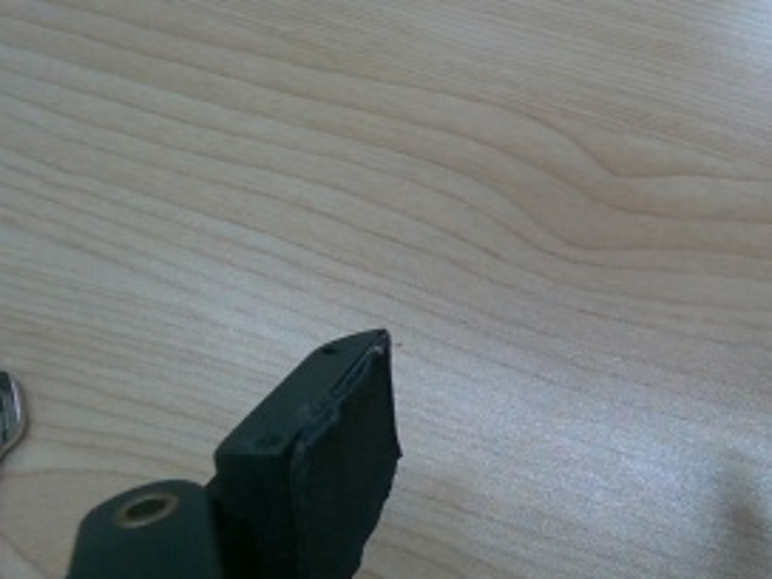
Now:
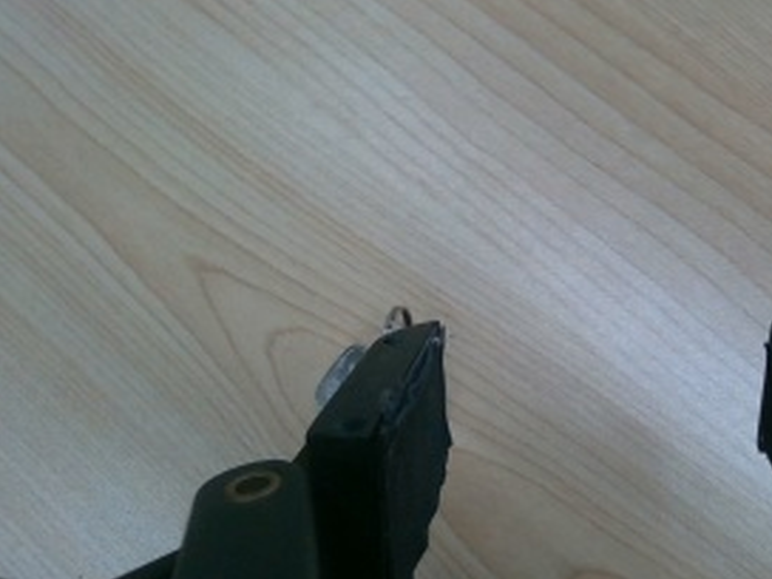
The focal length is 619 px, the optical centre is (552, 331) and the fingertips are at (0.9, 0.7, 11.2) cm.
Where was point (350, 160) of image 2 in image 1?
out of view
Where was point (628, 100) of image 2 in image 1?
[226, 94]
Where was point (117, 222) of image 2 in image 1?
out of view
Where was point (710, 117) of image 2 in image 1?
[312, 84]
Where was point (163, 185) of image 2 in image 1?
out of view
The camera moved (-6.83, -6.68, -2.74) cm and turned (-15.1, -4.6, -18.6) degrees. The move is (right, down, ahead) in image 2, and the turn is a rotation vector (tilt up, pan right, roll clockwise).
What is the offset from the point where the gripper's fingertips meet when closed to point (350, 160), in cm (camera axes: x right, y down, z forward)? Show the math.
Match in image 1: out of view, so can't triangulate
Depth by eye ≈ 17.4 cm
Right of the camera = (x − centre x) × depth / focal length = (350 − 552) × 17.4 / 619 = -5.7 cm
Down from the camera = (y − centre y) × depth / focal length = (160 − 331) × 17.4 / 619 = -4.8 cm
Offset = (right, down, depth) − fingertips = (-5.7, -4.8, 17.4) − (0.9, 0.7, 11.2) = (-6.6, -5.5, 6.2) cm
Between the fingers? no
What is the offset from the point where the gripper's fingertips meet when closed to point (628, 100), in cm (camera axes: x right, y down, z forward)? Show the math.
Match in image 1: (226, 94)
Lens distortion: small
With the camera's turn undone = (226, 94) rotated by (15.1, 4.6, 18.6) degrees = (368, -207)
Shift in y = -207 − 100 = -307 px
Pixels from centre = -207 − 331 = -538 px
Depth = (focal length × move down − pixels from centre × move ahead) / shift = (619 × (-6.68) − (-538) × (-2.74)) / (-307) = (-4134.92 − 1474.12) / (-307) = -5609.04 / (-307) = 18.3 cm
Right of the camera = (x − centre x) × depth / focal length = (628 − 552) × 18.3 / 619 = 2.2 cm
Down from the camera = (y − centre y) × depth / focal length = (100 − 331) × 18.3 / 619 = -6.8 cm
Offset = (right, down, depth) − fingertips = (2.2, -6.8, 18.3) − (0.9, 0.7, 11.2) = (1.3, -7.5, 7.1) cm
Between the fingers? no
